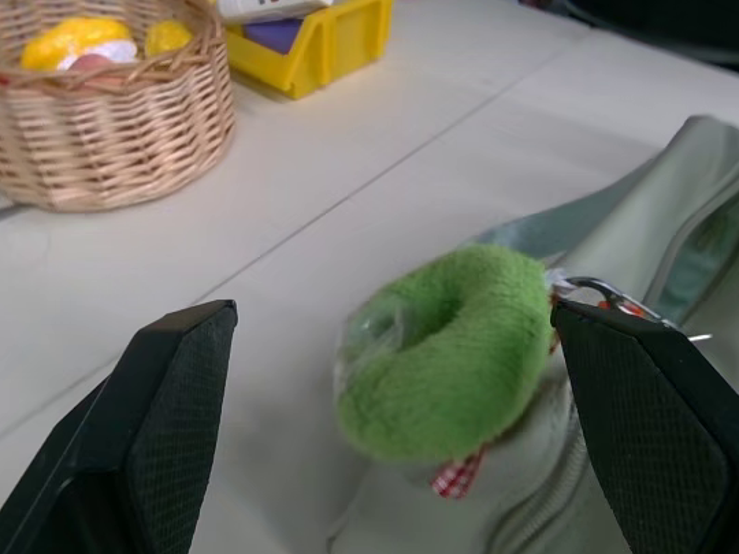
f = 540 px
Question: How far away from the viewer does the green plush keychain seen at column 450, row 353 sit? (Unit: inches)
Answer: 4.4 in

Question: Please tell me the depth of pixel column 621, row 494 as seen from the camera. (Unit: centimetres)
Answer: 8.0 cm

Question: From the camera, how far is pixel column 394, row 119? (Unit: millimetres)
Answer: 470 mm

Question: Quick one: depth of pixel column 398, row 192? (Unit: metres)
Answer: 0.397 m

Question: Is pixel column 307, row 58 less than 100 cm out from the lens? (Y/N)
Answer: Y

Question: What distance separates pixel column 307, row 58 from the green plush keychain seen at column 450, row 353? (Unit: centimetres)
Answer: 41.5 cm

